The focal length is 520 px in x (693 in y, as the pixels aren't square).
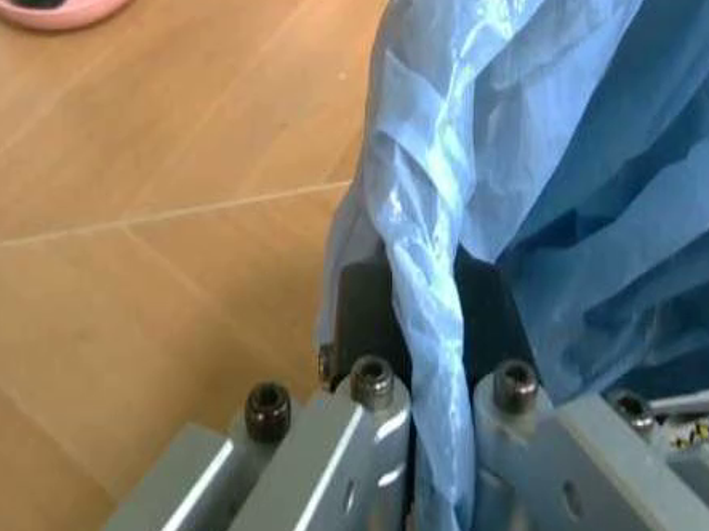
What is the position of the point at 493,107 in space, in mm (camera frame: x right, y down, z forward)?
(36, -30, 131)

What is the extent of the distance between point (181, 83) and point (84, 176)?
13.0 centimetres

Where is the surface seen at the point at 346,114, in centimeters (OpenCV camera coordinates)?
(-0.8, -13.0, 58.8)

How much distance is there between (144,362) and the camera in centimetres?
45.8

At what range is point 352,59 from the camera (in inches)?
24.50

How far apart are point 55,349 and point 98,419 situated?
0.216 ft

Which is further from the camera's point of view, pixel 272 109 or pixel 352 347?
pixel 272 109

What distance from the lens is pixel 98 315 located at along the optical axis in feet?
1.544

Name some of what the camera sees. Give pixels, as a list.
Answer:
- wrinkly light-blue liner [615,103]

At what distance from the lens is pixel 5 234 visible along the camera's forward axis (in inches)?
19.41

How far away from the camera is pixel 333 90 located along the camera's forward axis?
59.9cm

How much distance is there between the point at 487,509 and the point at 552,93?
80mm

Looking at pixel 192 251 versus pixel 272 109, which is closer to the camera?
pixel 192 251

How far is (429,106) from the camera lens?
90 mm

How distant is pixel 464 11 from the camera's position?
93 mm

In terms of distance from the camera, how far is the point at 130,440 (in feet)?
1.418

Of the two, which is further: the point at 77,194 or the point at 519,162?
the point at 77,194
